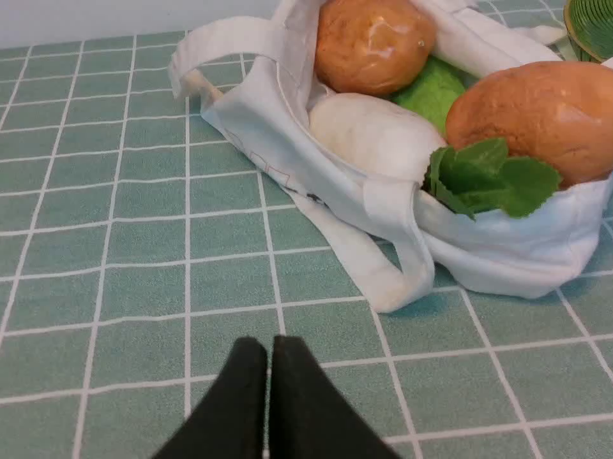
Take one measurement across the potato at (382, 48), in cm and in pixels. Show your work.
True span ≈ 6.8 cm
Opposite edges: (316, 48), (431, 48)
Apparent span = 431 − 316 = 115 px
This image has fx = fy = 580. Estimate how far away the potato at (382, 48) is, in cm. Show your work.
Depth = focal length × true span / apparent span = 580 × 6.8 / 115 = 34.3 cm
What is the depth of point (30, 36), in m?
0.514
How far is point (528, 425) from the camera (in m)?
0.245
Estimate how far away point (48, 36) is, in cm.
51.6
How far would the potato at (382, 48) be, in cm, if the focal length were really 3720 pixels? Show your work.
Depth = focal length × true span / apparent span = 3720 × 6.8 / 115 = 220.0 cm
